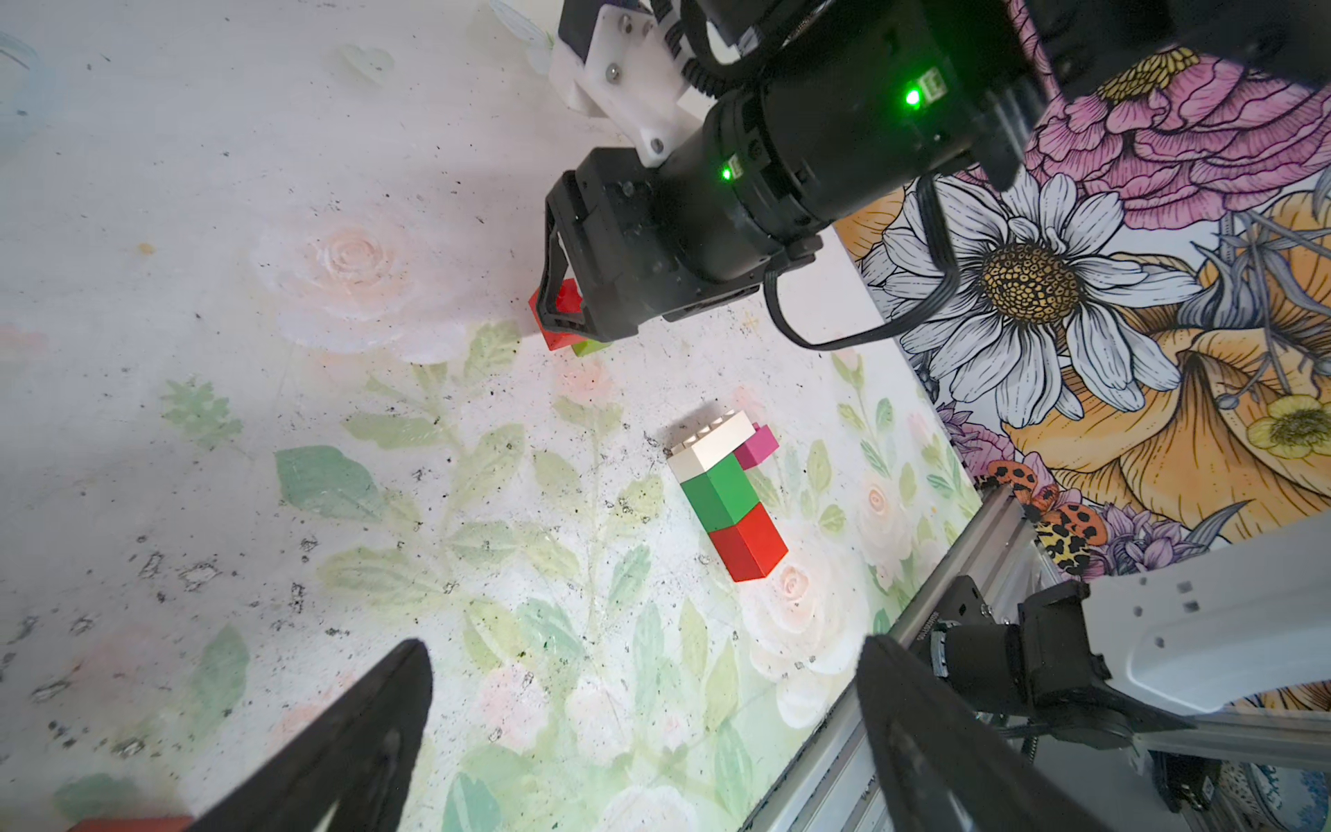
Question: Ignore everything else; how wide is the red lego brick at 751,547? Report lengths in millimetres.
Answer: 43mm.

